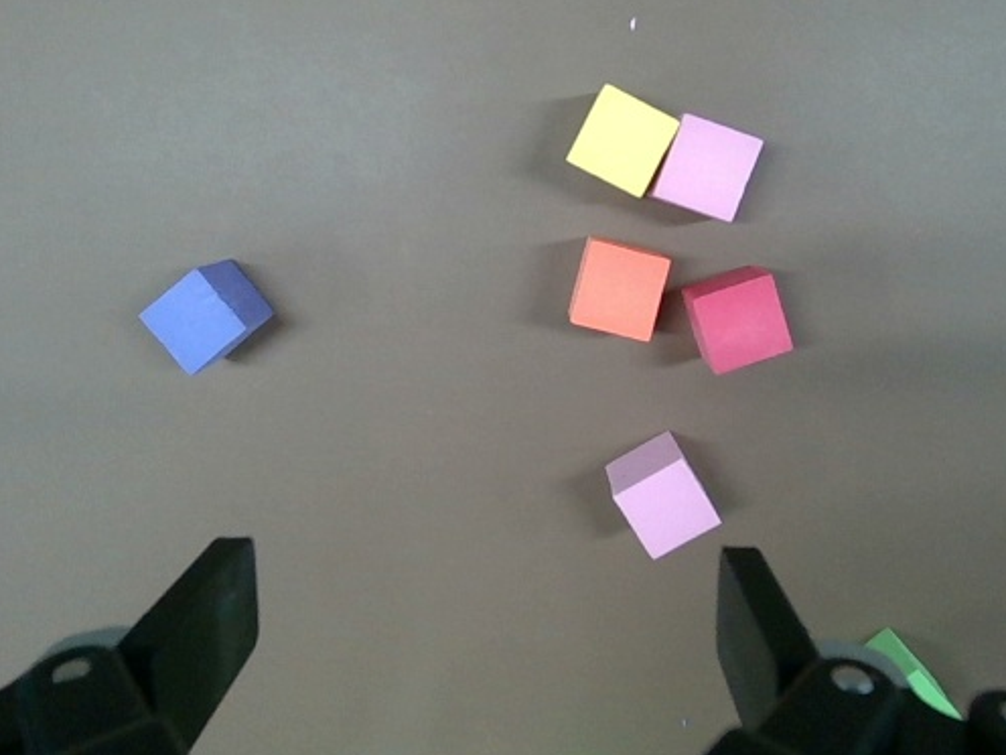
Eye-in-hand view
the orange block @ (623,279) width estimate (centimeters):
6.2
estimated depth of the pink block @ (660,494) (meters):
0.587
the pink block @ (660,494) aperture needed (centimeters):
5.9
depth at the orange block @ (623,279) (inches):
22.5
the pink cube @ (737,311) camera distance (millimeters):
571
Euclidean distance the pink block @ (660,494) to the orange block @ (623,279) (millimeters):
164
